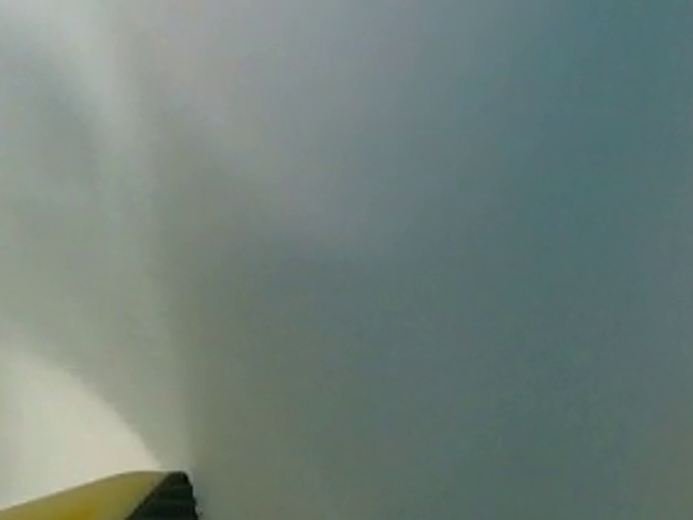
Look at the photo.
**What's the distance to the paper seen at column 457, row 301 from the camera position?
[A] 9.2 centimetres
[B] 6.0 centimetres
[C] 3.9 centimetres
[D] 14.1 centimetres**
A

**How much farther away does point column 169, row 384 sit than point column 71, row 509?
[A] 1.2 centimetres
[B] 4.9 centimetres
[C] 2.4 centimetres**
C

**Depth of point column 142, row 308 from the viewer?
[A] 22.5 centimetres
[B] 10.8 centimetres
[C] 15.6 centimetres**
B

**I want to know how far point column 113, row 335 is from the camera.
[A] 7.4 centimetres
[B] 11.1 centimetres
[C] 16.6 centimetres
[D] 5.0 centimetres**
B

